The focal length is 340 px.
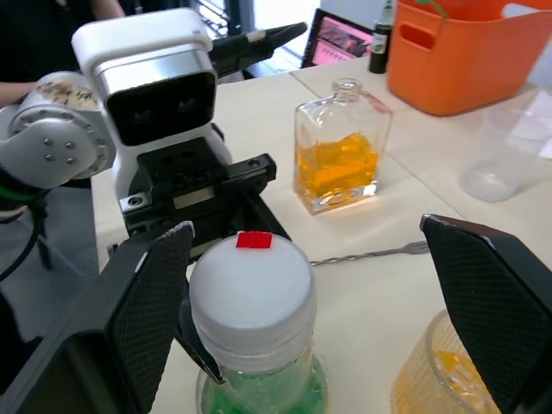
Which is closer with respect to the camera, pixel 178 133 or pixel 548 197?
pixel 178 133

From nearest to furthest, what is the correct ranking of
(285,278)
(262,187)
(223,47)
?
(285,278)
(223,47)
(262,187)

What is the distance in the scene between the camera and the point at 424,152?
0.49 metres

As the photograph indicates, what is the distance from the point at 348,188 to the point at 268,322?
0.33 metres

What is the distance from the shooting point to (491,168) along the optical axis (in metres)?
0.42

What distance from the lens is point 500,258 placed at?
2.67 inches

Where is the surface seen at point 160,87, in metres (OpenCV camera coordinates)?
(-0.039, -0.039, 0.116)

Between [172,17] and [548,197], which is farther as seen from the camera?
[548,197]

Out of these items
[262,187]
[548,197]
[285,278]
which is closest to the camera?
[285,278]

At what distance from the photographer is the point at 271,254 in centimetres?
10.4

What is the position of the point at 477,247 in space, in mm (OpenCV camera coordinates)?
(45, 10, 74)

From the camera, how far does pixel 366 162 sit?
386 millimetres

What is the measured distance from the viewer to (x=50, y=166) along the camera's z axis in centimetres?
21.1

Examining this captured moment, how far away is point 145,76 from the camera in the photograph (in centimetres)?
11.2

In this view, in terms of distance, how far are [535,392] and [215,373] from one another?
9.0cm

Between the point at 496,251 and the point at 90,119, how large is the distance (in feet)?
0.70

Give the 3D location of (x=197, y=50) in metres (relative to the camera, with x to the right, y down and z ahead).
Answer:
(-0.028, -0.054, 0.119)

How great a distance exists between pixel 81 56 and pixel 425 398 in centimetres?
25.4

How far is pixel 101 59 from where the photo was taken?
109 mm

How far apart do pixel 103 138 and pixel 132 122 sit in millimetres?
100

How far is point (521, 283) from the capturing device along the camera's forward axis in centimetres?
6.3

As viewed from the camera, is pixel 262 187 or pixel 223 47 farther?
pixel 262 187

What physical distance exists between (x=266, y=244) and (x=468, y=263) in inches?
2.21
